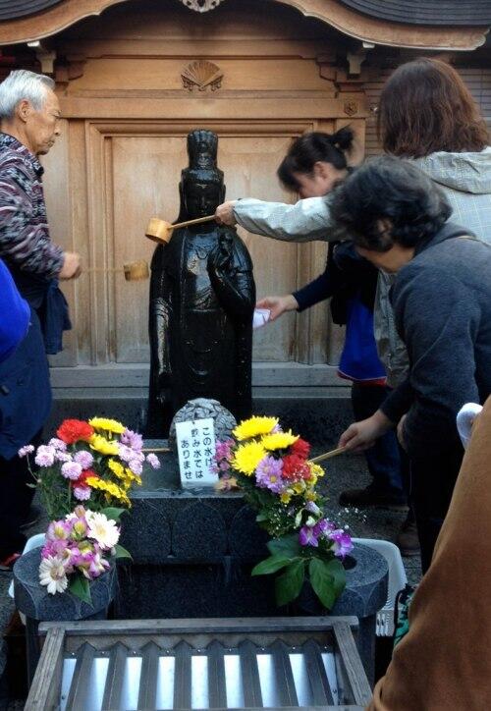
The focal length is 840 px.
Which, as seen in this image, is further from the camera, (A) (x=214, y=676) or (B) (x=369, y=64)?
(B) (x=369, y=64)

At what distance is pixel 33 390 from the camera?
4043mm

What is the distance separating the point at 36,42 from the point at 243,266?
7.34ft

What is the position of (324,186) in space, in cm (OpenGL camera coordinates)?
(40, 86, -425)

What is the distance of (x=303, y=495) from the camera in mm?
3006

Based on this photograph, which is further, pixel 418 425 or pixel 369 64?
pixel 369 64

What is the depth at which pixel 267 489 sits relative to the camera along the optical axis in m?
3.03

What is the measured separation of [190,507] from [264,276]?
3.32m

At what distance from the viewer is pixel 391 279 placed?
337 centimetres

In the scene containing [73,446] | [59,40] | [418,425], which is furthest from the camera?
[59,40]

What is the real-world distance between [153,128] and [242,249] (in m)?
2.15

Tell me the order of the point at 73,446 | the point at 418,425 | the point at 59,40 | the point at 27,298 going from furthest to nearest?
the point at 59,40, the point at 27,298, the point at 73,446, the point at 418,425

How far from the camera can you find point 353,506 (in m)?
4.96

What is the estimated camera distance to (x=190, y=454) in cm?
346

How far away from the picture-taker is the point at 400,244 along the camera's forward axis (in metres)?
2.46

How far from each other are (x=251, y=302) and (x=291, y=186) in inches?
25.3

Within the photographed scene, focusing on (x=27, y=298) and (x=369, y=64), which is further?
(x=369, y=64)

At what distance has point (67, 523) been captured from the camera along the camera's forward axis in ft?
9.39

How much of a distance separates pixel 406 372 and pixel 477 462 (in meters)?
2.30

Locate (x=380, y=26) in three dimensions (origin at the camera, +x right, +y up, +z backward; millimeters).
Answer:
(871, 2126, -5430)

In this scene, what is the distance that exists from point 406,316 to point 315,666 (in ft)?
3.58

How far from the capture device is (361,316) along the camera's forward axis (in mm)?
4605

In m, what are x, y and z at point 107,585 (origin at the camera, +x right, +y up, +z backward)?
(-0.48, -0.81, -2.94)
